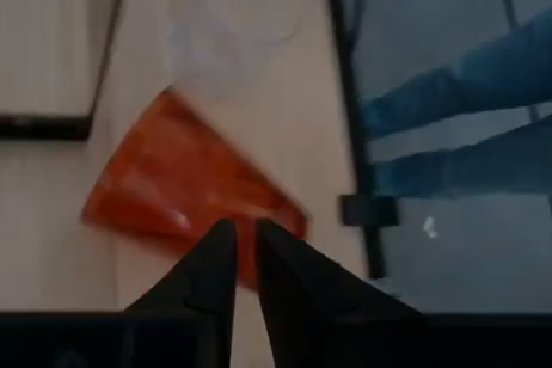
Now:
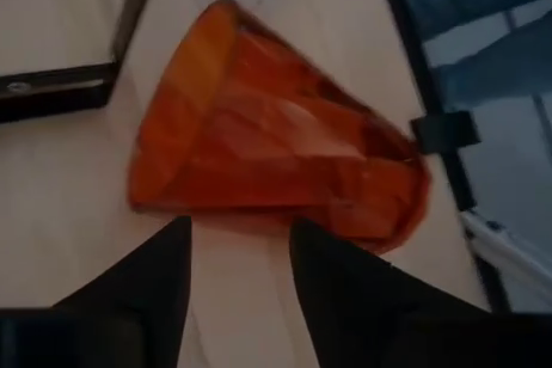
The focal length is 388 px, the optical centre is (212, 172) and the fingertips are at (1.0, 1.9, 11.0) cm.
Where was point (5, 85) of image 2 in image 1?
[11, 118]
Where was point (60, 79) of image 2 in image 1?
[49, 119]
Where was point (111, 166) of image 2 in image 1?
[80, 187]
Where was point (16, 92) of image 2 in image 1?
[17, 124]
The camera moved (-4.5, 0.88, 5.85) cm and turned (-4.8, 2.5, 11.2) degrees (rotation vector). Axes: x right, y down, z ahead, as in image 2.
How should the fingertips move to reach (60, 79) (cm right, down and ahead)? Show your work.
In image 1: (49, 119)
Lens distortion: small
Corrected for the turn = (49, 119) rotated by (4.8, -2.5, -11.2) degrees = (16, 120)
Shift in x = 16 − 60 = -44 px
Pixels from centre = 16 − 212 = -196 px
Depth = (focal length × move right − pixels from centre × move ahead) ÷ shift = (388 × (-4.5) − (-196) × 5.85) ÷ (-44) = (-1746 − (-1146.6)) ÷ (-44) = -599.4 ÷ (-44) = 13.6 cm
Right of the camera = (x − centre x) × depth ÷ focal length = (60 − 212) × 13.6 ÷ 388 = -5.3 cm
Down from the camera = (y − centre y) × depth ÷ focal length = (79 − 172) × 13.6 ÷ 388 = -3.3 cm
Offset = (right, down, depth) − fingertips = (-5.3, -3.3, 13.6) − (1.0, 1.9, 11.0) = (-6.3, -5.2, 2.6) cm
Would closing now pinch that exact spot? no
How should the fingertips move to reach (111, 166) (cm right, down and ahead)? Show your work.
In image 1: (80, 187)
Lens distortion: small
Corrected for the turn = (80, 187) rotated by (4.8, -2.5, -11.2) degrees = (64, 182)
Shift in x = 64 − 111 = -47 px
Pixels from centre = 64 − 212 = -148 px
Depth = (focal length × move right − pixels from centre × move ahead) ÷ shift = (388 × (-4.5) − (-148) × 5.85) ÷ (-47) = (-1746 − (-865.8)) ÷ (-47) = -880.2 ÷ (-47) = 18.7 cm
Right of the camera = (x − centre x) × depth ÷ focal length = (111 − 212) × 18.7 ÷ 388 = -4.9 cm
Down from the camera = (y − centre y) × depth ÷ focal length = (166 − 172) × 18.7 ÷ 388 = -0.3 cm
Offset = (right, down, depth) − fingertips = (-4.9, -0.3, 18.7) − (1.0, 1.9, 11.0) = (-5.9, -2.2, 7.7) cm
Would closing now pinch that exact spot? no
